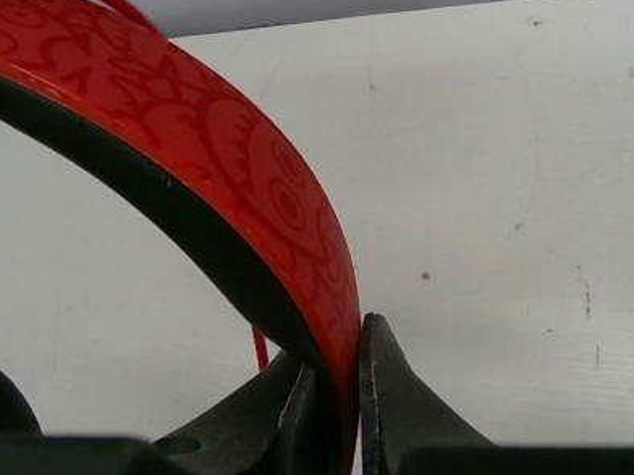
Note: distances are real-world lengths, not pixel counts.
The vector from the spot at (429, 349) to the spot at (557, 272) has a length of 10.2cm.
From where the picture was taken, the spot at (418, 160) is about 47.8cm away.
The segment joining the spot at (186, 10) and the spot at (156, 47) has a length of 52.9cm.
From where the picture was taken, the spot at (105, 427) is about 54.2cm away.
Between the spot at (557, 272) and the spot at (214, 47), the one that lies farther from the camera is the spot at (214, 47).
